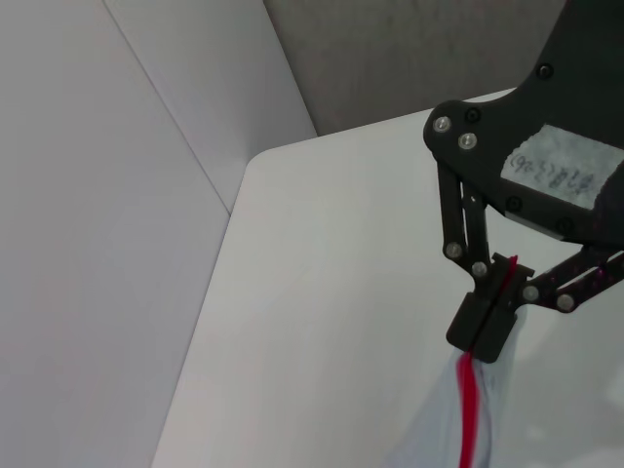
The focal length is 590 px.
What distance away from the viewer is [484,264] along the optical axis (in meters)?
0.098

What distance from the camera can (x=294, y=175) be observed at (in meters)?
0.301

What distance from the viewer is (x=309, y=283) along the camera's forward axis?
0.243 metres

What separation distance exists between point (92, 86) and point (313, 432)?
5.78 inches

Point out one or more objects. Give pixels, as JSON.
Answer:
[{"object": "zipper", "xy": [470, 410]}]

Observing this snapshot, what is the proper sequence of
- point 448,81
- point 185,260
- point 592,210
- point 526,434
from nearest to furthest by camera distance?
point 592,210 → point 526,434 → point 185,260 → point 448,81

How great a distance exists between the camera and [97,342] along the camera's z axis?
8.11 inches

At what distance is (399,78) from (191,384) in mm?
253

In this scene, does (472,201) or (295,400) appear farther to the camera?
(295,400)

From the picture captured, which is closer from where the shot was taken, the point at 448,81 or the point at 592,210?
the point at 592,210

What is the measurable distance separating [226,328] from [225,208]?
3.02 inches

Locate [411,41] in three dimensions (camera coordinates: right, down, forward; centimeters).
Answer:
(6.6, -12.2, 37.3)

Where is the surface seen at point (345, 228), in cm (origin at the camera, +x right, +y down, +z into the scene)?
(1.7, -0.4, 25.7)

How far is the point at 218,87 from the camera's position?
12.27 inches

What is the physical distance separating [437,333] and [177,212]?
0.411 feet

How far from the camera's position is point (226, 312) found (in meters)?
0.251

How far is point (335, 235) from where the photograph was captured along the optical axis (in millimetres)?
257

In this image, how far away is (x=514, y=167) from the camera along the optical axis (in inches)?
3.89
